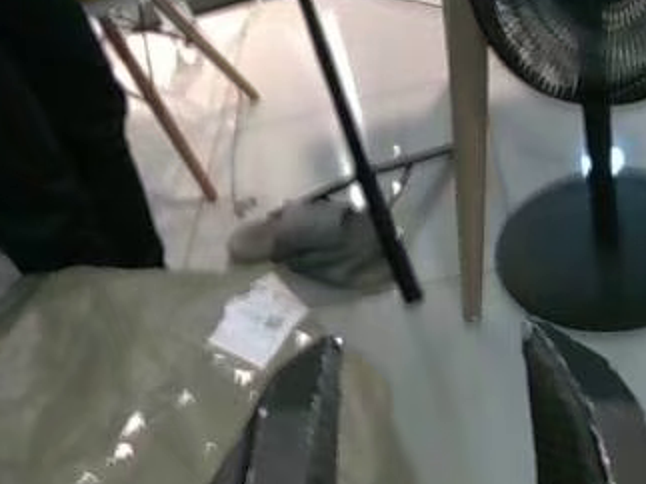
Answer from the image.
camera-to-surface at (465, 213) distance - 966mm.
the surface at (251, 469)-the surface at (335, 251) closer to camera - The surface at (251, 469).
lens-to-surface at (257, 303) distance - 697mm.
